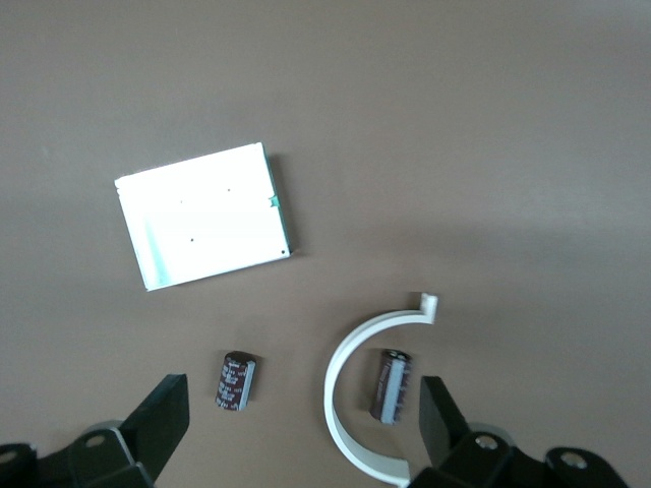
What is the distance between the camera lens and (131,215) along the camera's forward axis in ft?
1.096

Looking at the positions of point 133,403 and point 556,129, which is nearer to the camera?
point 556,129

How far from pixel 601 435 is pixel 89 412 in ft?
1.688

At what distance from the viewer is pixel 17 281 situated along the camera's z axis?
38.0cm

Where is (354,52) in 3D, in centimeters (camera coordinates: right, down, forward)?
(2.3, -17.9, 35.8)

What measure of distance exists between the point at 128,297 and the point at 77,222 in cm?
8.6

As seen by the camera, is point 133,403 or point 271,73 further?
point 133,403

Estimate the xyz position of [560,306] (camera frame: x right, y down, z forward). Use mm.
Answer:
(225, 56, 378)

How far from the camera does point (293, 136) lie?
0.365m

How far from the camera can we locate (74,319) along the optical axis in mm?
383

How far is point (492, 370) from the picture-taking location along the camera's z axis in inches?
15.16

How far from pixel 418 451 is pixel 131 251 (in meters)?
0.345

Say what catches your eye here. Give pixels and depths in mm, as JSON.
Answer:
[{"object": "capacitors", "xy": [235, 379], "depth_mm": 358}]

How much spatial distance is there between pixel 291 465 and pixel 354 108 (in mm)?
356

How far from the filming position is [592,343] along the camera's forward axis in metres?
0.382

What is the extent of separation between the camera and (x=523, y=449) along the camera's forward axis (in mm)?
393

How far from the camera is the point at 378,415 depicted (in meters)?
0.362
